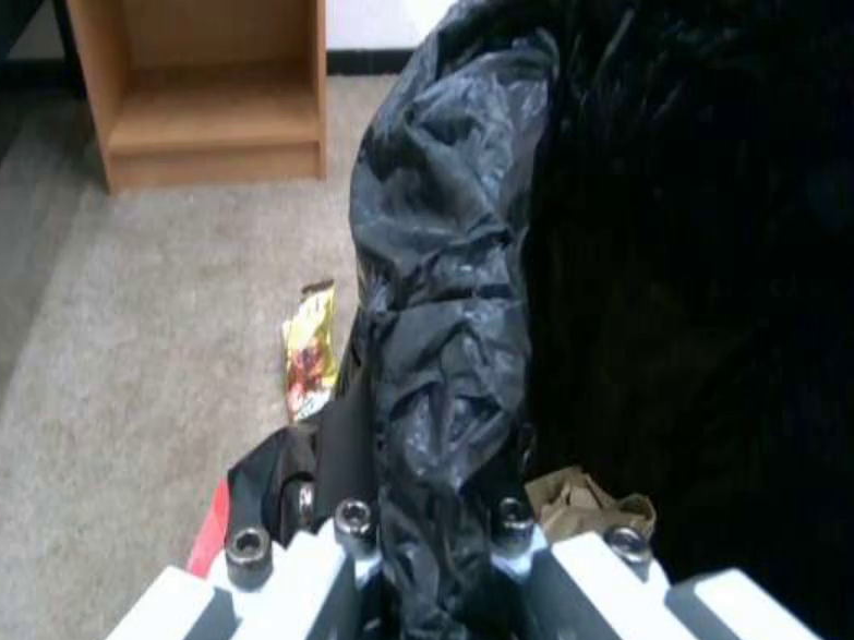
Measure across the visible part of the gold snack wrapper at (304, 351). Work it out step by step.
True size ≈ 6.0 cm
Edges: (286, 352), (331, 350)
Apparent size = √((331 - 286)² + (352 - 350)²) = 45 px
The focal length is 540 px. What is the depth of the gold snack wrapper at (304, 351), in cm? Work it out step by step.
Depth = focal length · true size / apparent size = 540 · 6.0 / 45 = 72.0 cm
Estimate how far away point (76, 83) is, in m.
1.133
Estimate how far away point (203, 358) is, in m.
0.702
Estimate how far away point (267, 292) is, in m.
0.780
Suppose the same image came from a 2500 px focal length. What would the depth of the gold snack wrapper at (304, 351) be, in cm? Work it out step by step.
Depth = focal length · true size / apparent size = 2500 · 6.0 / 45 = 333.3 cm
